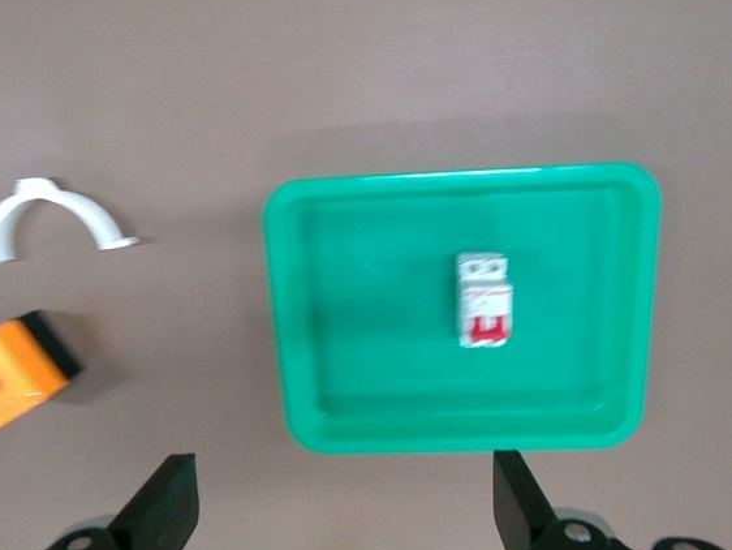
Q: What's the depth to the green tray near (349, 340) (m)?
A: Roughly 0.490 m from the viewpoint.
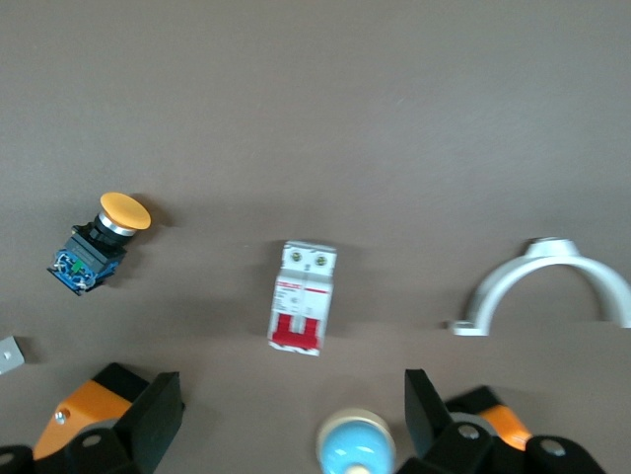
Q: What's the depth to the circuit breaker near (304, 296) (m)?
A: Roughly 0.250 m from the viewpoint.
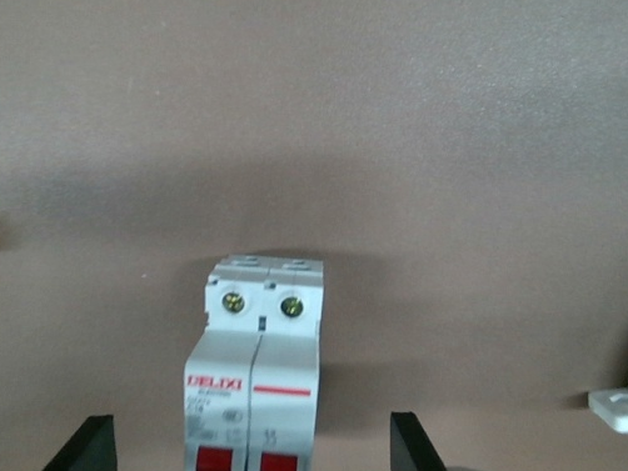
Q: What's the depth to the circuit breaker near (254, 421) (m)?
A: Roughly 0.127 m from the viewpoint.
